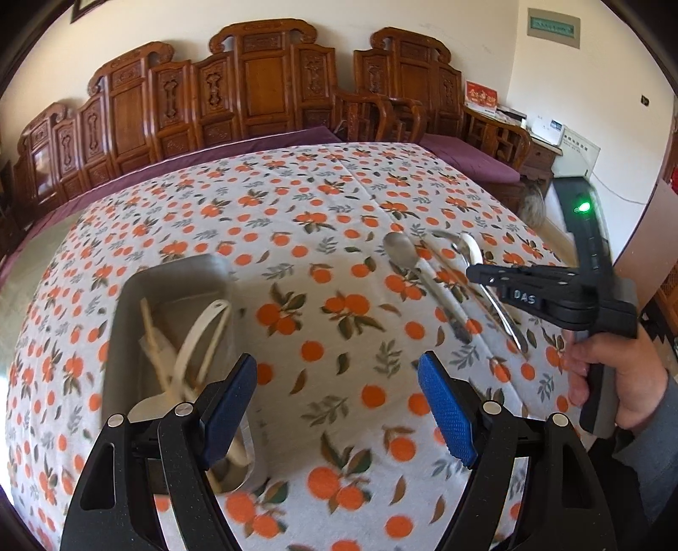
[request] The tray seen at (127, 318) — depth? Answer in inches. Format: JSON
[reply] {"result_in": 7.5}
[request] Need depth of the point at (142, 368) from the camera. Answer in inches. Format: JSON
[reply] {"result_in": 7.6}
[request] Tell me the distance from the camera to the point at (495, 116). Answer in inches. Format: JSON
[reply] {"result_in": 46.9}
[request] Which one is deeper in the image, the point at (415, 184) or the point at (468, 152)? Format: JSON
[reply] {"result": "point at (468, 152)"}
